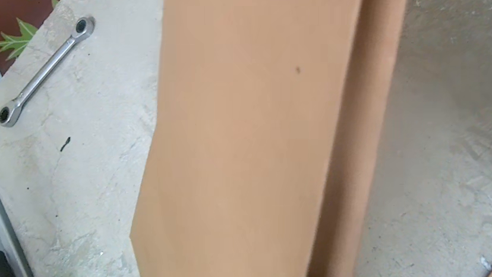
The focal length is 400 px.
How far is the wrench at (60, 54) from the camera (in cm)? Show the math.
True size ≈ 14.8 cm
Edges: (1, 123), (93, 18)
Size in pixels = √((93 - 1)² + (123 - 18)²) = 140 px
Distance from the camera = focal length × true size / size in pixels = 400 × 14.8 / 140 = 42.3 cm
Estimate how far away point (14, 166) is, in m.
0.401
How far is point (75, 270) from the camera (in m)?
0.340
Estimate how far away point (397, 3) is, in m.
0.069
